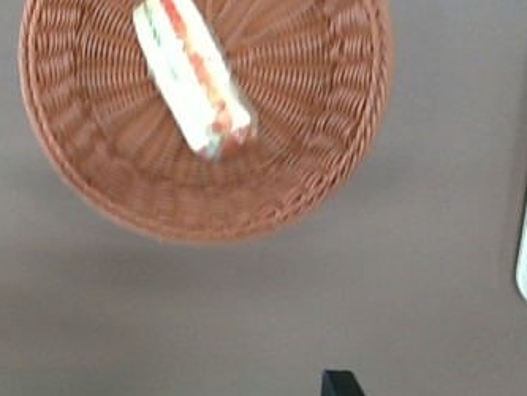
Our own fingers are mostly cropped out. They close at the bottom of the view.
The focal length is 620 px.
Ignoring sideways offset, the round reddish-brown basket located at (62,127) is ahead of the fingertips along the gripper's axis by 0.362 m.
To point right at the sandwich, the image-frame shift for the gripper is up.
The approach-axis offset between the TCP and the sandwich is 0.296 m.
